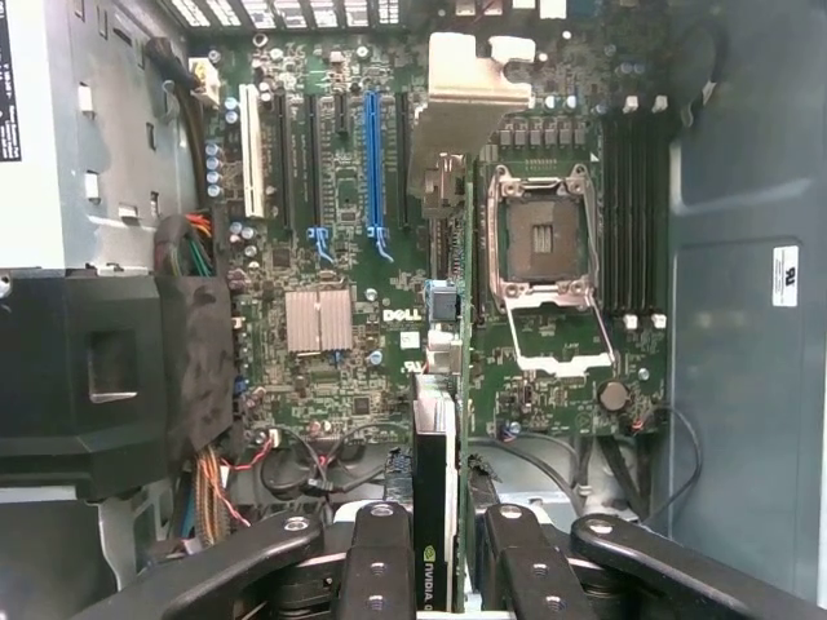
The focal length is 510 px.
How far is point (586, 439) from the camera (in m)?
0.382
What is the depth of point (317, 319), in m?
0.354
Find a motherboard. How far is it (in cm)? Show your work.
Position in the image: (345, 271)
Edge pixels: (229, 238), (664, 215)
Size in the image = √((664 − 229)² + (238 − 215)²) = 436 px
True size ≈ 30.3 cm
Depth = focal length × true size ÷ size in the image = 510 × 30.3 ÷ 436 = 35.4 cm
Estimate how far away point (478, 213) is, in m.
0.353
